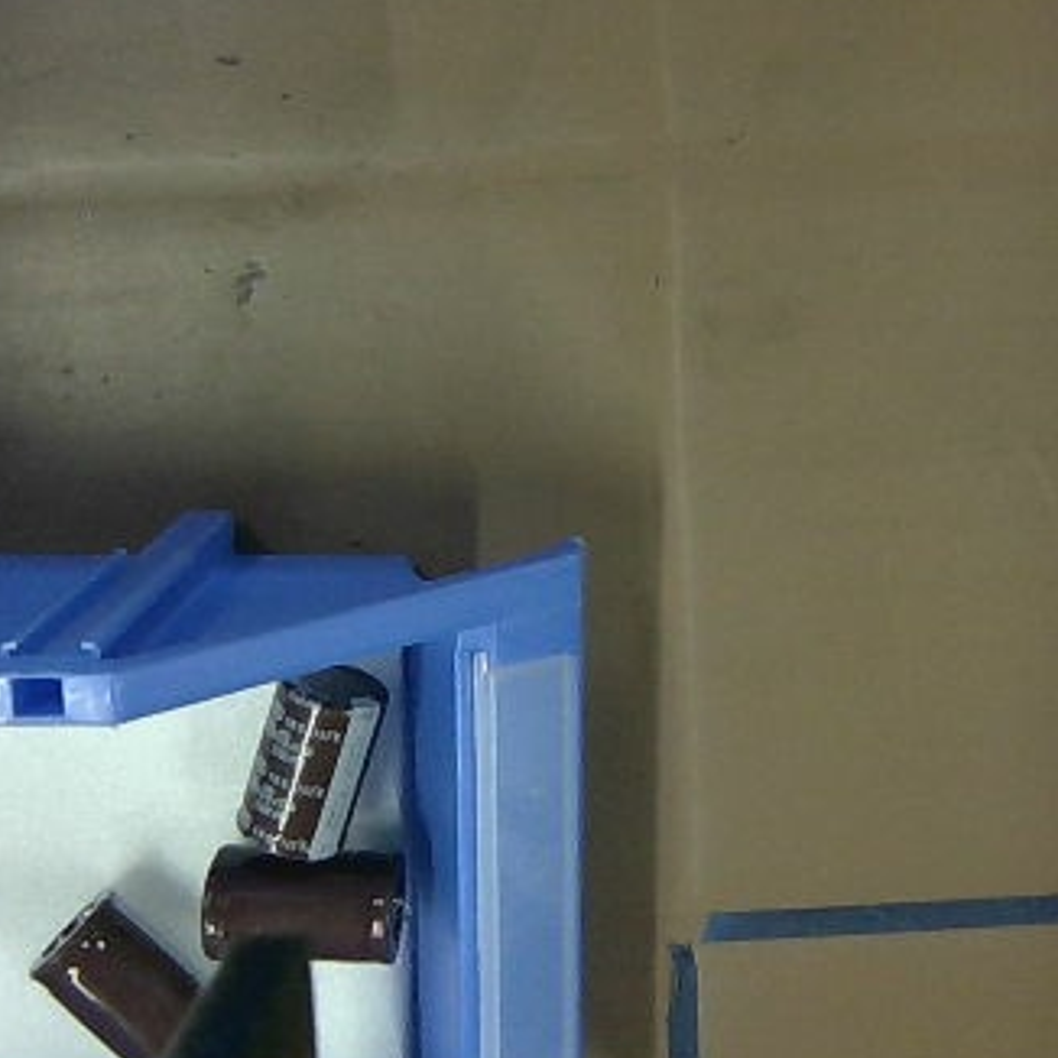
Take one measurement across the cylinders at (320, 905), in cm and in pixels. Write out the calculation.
Real size ≈ 5.5 cm
Edge pixels: (202, 903), (403, 908)
Size in pixels = √((403 − 202)² + (908 − 903)²) = 201 px
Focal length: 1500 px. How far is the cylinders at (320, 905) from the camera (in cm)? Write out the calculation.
Distance from the camera = focal length × real size / size in pixels = 1500 × 5.5 / 201 = 41.0 cm
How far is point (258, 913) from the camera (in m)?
0.41
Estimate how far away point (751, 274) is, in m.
0.43
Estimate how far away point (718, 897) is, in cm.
47.0
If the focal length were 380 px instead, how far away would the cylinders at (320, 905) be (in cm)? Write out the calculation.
Distance from the camera = focal length × real size / size in pixels = 380 × 5.5 / 201 = 10.4 cm
